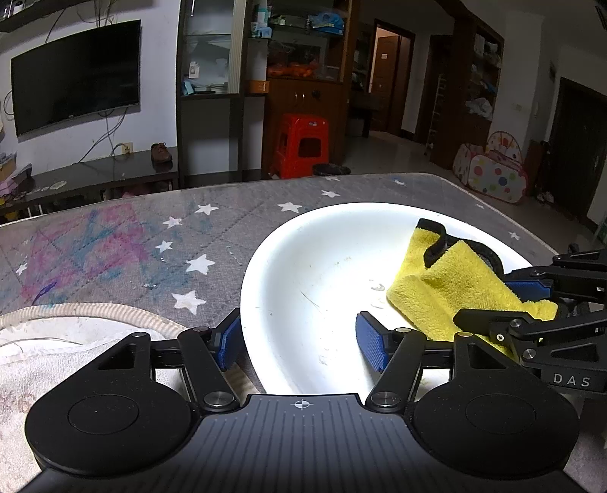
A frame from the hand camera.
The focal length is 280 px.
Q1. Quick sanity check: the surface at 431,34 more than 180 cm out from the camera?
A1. Yep

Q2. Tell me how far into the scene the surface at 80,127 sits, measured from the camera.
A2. Around 144.9 cm

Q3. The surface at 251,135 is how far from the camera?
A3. Around 204.6 cm

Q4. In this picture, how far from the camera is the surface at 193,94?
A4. Around 143.6 cm

